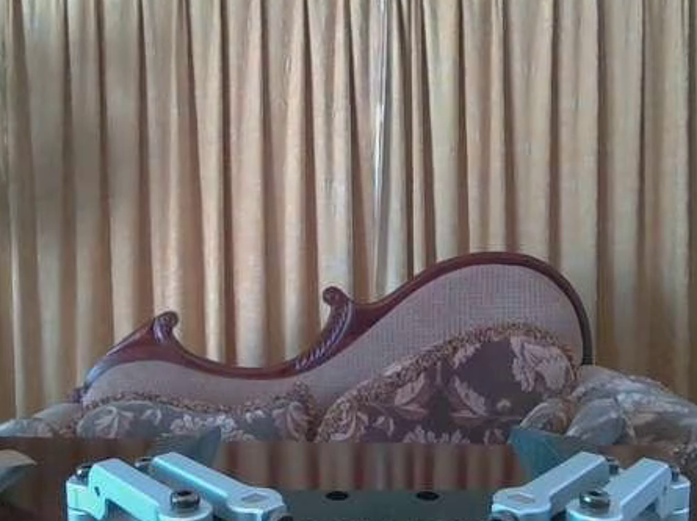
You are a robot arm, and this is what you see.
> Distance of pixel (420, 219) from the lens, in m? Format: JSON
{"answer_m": 2.546}
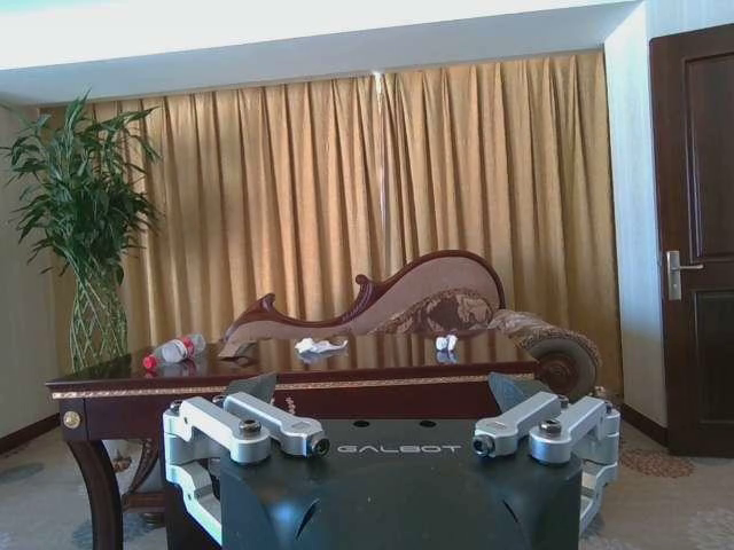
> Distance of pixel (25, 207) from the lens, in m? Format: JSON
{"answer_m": 2.509}
